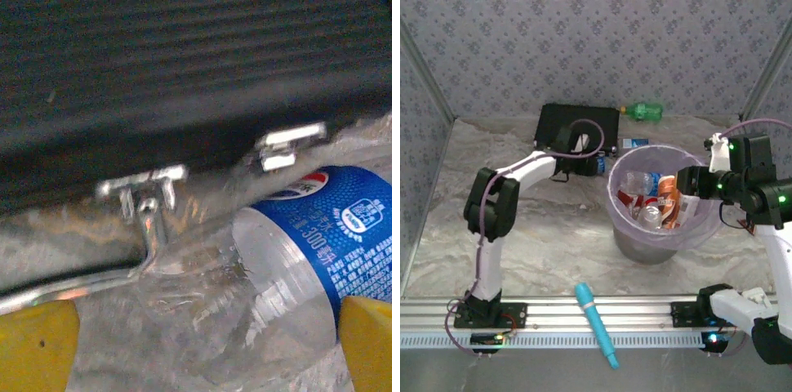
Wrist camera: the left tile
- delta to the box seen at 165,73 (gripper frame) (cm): left by 1.1, up by 6.4 and forward by 2.3
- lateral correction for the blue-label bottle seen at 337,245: right
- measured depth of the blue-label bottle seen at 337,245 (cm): 9.4
